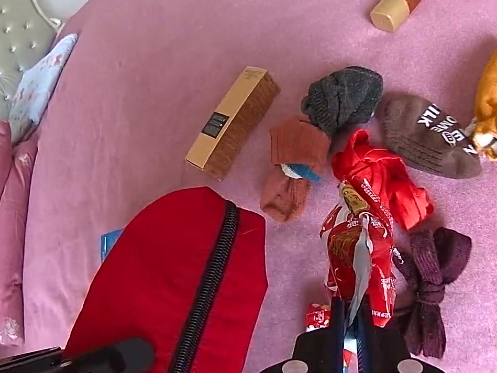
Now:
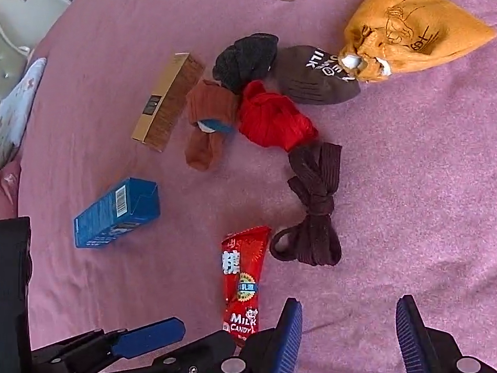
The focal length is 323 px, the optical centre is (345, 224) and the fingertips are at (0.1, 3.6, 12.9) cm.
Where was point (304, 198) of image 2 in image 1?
[412, 282]
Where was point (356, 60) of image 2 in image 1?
[492, 139]
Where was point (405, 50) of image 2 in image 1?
out of view
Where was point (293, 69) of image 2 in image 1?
[405, 124]
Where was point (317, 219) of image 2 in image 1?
[429, 309]
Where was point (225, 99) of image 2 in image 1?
[318, 142]
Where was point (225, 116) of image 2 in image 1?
[317, 163]
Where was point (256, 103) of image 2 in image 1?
[368, 162]
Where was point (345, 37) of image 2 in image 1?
[482, 109]
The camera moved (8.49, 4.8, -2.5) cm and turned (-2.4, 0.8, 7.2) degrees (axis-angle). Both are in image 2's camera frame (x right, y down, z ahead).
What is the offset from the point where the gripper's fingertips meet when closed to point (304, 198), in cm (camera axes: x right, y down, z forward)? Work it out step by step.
Match in image 1: (412, 282)
Lens distortion: small
Corrected for the turn = (412, 282) rotated by (2.4, -0.8, -7.2) degrees = (413, 260)
Shift in x = 413 - 304 = 109 px
Pixels from centre = 413 - 345 = 68 px
Depth = (focal length · move right - pixels from centre · move ahead) / shift = (323 · 8.49 - 68 · (-2.5)) / 109 = (2742.27 - (-170)) / 109 = 2912.27 / 109 = 26.7 cm
Right of the camera = (x - centre x) · depth / focal length = (304 - 345) · 26.7 / 323 = -3.4 cm
Down from the camera = (y - centre y) · depth / focal length = (198 - 224) · 26.7 / 323 = -2.1 cm
Offset = (right, down, depth) - fingertips = (-3.4, -2.1, 26.7) - (0.1, 3.6, 12.9) = (-3.5, -5.7, 13.8) cm
Between the fingers? no
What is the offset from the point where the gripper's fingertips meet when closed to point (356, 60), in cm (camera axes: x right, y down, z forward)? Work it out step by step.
Match in image 1: (492, 139)
Lens distortion: too large to triangulate
Depth ≈ 23.2 cm
Right of the camera ≈ 0.9 cm
Down from the camera ≈ -13.0 cm
Offset = (right, down, depth) - fingertips = (0.9, -13.0, 23.2) - (0.1, 3.6, 12.9) = (0.8, -16.6, 10.3) cm
Between the fingers? no
